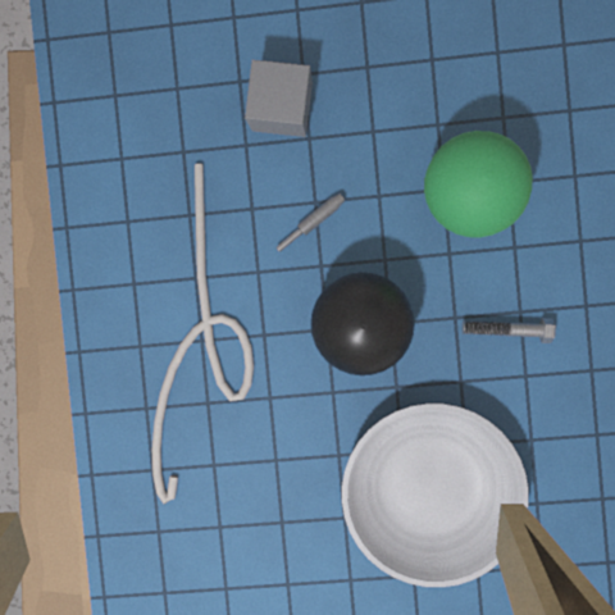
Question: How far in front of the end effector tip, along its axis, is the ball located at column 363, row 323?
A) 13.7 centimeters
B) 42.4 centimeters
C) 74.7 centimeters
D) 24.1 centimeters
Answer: D)

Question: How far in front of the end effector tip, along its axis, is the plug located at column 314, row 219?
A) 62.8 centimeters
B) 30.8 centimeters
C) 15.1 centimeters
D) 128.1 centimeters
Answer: B)

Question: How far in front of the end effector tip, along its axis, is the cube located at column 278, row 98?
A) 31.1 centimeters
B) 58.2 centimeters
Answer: A)

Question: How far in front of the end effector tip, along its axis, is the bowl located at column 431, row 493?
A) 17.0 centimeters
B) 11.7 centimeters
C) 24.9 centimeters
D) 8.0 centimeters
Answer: C)

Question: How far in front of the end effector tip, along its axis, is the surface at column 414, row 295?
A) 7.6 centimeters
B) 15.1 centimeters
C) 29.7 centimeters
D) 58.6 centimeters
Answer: C)

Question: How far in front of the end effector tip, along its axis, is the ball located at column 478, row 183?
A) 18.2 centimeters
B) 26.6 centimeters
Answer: B)

